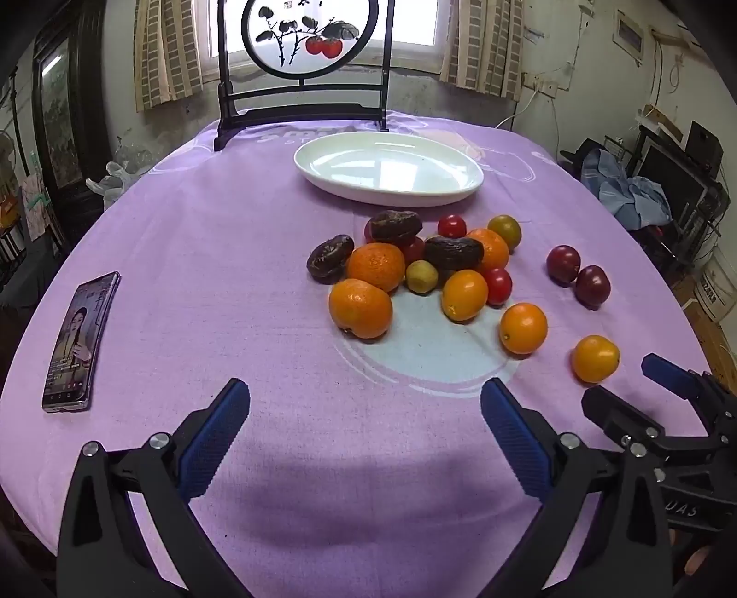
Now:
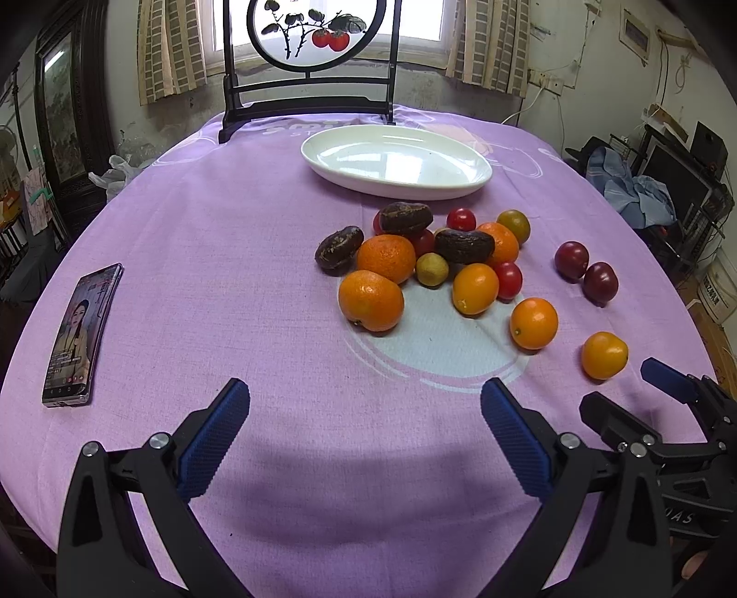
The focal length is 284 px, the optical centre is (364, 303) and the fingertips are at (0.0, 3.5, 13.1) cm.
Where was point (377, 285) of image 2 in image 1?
[365, 293]
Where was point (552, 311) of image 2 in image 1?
[542, 316]
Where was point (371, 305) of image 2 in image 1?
[359, 312]
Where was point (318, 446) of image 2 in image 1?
[309, 450]
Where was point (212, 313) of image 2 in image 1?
[207, 321]
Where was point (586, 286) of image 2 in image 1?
[578, 289]
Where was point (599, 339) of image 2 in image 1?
[590, 343]
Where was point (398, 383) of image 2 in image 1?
[387, 389]
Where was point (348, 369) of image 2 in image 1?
[338, 375]
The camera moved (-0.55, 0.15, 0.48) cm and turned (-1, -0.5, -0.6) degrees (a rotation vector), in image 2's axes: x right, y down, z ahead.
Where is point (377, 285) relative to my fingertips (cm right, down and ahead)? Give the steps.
Same point in image 1: (365, 293)
Lens distortion: small
Without the rotation = (365, 293) rotated by (1, 0.5, 0.6) degrees = (368, 288)
Parallax in x = 368 - 377 = -9 px, too small to triangulate
Depth ≈ 17.2 cm
Right of the camera = (x - centre x) * depth / focal length = (377 - 364) * 17.2 / 284 = 0.8 cm
Down from the camera = (y - centre y) * depth / focal length = (285 - 303) * 17.2 / 284 = -1.1 cm
Offset = (right, down, depth) - fingertips = (0.8, -1.1, 17.2) - (0.0, 3.5, 13.1) = (0.8, -4.6, 4.1) cm
Would closing now pinch that exact spot? no
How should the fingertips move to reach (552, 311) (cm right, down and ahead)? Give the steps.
Same point in image 1: (542, 316)
Lens distortion: too large to triangulate
Depth ≈ 17.2 cm
Right of the camera ≈ 13.6 cm
Down from the camera ≈ 0.6 cm
Offset = (right, down, depth) - fingertips = (13.6, 0.6, 17.2) - (0.0, 3.5, 13.1) = (13.6, -2.9, 4.1) cm
Would closing now pinch that exact spot? no
